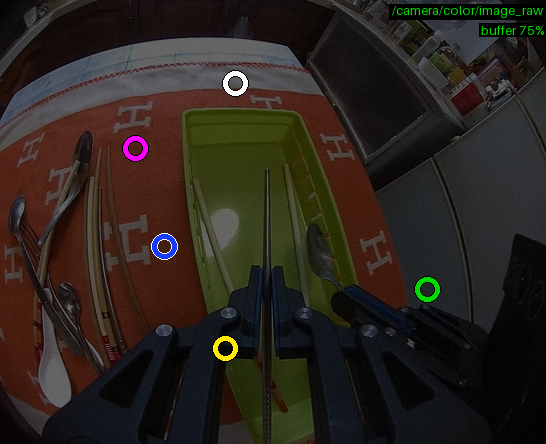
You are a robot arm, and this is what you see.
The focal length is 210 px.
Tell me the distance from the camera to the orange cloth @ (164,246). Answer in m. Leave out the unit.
0.163
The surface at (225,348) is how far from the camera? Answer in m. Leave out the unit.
0.066
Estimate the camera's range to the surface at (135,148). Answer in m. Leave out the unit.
0.180
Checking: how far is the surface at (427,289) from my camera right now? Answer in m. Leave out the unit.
0.453
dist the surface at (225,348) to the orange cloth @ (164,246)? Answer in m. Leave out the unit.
0.123
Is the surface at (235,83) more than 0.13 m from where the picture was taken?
Yes.
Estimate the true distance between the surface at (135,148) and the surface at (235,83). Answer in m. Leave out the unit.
0.167
